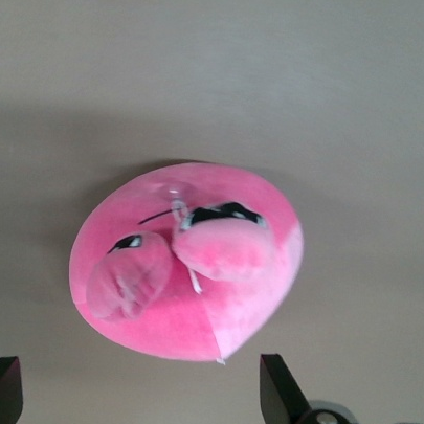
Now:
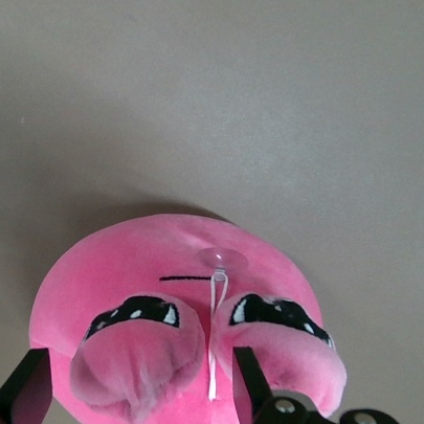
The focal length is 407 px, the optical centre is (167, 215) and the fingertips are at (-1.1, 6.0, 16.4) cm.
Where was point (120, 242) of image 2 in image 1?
[106, 209]
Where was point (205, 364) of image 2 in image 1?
[184, 270]
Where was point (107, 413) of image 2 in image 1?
[115, 318]
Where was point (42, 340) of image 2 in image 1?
[80, 300]
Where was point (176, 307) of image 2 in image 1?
[141, 235]
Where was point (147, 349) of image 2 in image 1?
[119, 266]
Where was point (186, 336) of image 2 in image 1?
[146, 250]
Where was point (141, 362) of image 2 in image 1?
[118, 276]
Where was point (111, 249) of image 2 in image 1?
[101, 217]
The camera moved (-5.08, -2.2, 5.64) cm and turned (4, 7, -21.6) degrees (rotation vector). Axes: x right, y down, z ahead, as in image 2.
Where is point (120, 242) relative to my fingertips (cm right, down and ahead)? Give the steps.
In image 1: (106, 209)
Lens distortion: small
With the camera's turn undone = (106, 209) rotated by (-4, -7, 21.6) degrees = (57, 205)
Parallax in x = 57 - 120 = -63 px
Pixels from centre = 57 - 167 = -110 px
Depth = (focal length * move right - pixels from centre * move ahead) / parallax = (407 * (-5.08) - (-110) * 5.64) / (-63) = (-2067.56 - (-620.4)) / (-63) = -1447.16 / (-63) = 23.0 cm
Right of the camera = (x - centre x) * depth / focal length = (120 - 167) * 23.0 / 407 = -2.7 cm
Down from the camera = (y - centre y) * depth / focal length = (242 - 215) * 23.0 / 407 = 1.5 cm
From the fingertips = (right, down, depth) - fingertips = (-2.7, 1.5, 23.0) - (-1.1, 6.0, 16.4) = (-1.6, -4.5, 6.6) cm
Between the fingers? no
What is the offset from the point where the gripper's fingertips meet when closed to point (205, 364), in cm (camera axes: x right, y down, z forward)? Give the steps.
In image 1: (184, 270)
Lens distortion: small
With the camera's turn undone = (184, 270) rotated by (-4, -7, 21.6) degrees = (108, 292)
Parallax in x = 108 - 205 = -97 px
Pixels from centre = 108 - 167 = -59 px
Depth = (focal length * move right - pixels from centre * move ahead) / parallax = (407 * (-5.08) - (-59) * 5.64) / (-97) = (-2067.56 - (-332.76)) / (-97) = -1734.8 / (-97) = 17.9 cm
Right of the camera = (x - centre x) * depth / focal length = (205 - 167) * 17.9 / 407 = 1.7 cm
Down from the camera = (y - centre y) * depth / focal length = (364 - 215) * 17.9 / 407 = 6.6 cm
From the fingertips = (right, down, depth) - fingertips = (1.7, 6.6, 17.9) - (-1.1, 6.0, 16.4) = (2.8, 0.6, 1.5) cm
Between the fingers? maybe
